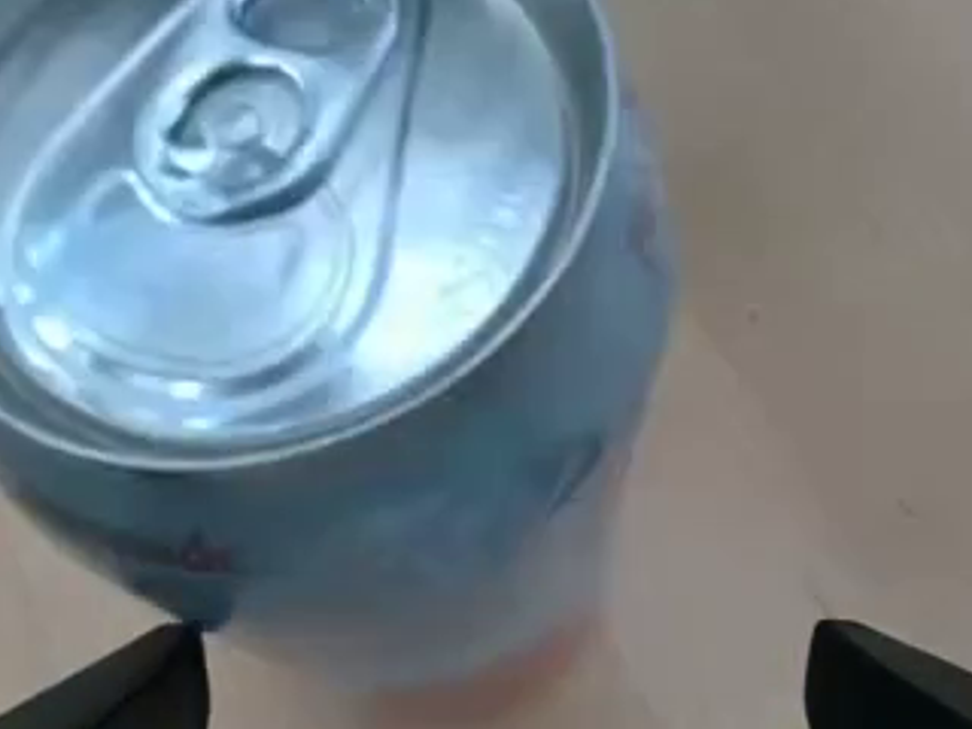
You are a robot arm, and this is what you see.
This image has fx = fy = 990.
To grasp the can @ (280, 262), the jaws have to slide left.
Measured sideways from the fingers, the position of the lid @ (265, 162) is 1.0 inches to the left.
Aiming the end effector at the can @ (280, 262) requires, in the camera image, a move up.
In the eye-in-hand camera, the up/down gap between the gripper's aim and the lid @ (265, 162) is 2.1 inches up.
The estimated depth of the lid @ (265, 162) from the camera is 3.7 inches.
